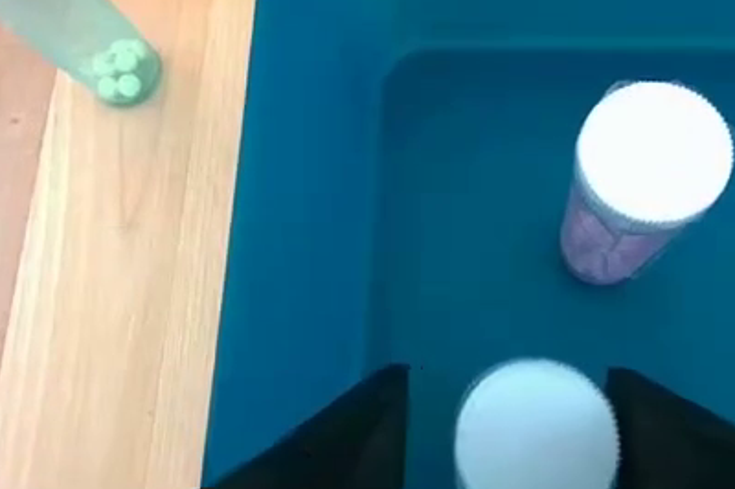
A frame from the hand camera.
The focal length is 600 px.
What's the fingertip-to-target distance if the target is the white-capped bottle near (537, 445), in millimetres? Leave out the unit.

15

